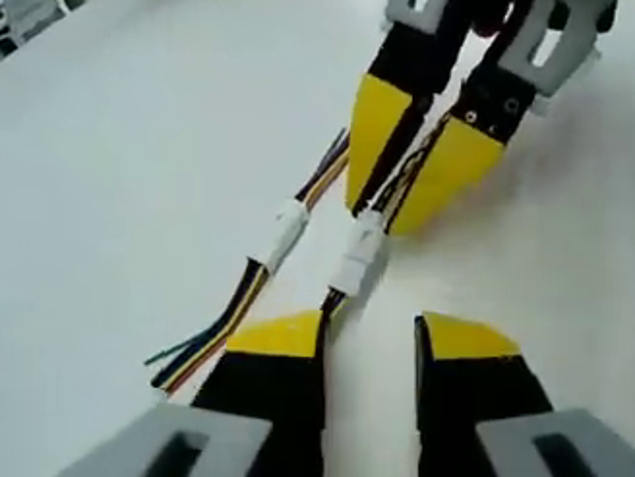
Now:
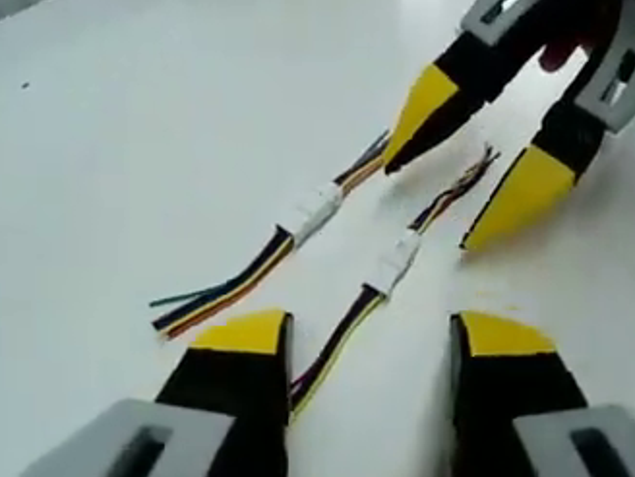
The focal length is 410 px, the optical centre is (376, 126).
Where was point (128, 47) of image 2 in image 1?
[81, 96]
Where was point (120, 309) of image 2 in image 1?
[122, 370]
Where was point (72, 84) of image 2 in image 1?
[34, 148]
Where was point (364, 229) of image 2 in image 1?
[338, 236]
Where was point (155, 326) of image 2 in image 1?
[154, 385]
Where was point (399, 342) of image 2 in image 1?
[393, 347]
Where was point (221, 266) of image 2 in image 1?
[205, 305]
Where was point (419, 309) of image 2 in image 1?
[407, 309]
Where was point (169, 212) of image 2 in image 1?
[146, 260]
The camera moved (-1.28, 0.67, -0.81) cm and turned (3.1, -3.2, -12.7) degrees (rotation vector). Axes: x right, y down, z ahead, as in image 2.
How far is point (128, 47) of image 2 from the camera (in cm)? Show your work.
Match in image 1: (81, 96)
Lens distortion: too large to triangulate
Depth ≈ 37.1 cm
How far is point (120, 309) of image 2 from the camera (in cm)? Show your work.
Match in image 1: (122, 370)
Lens distortion: too large to triangulate
Depth ≈ 12.9 cm
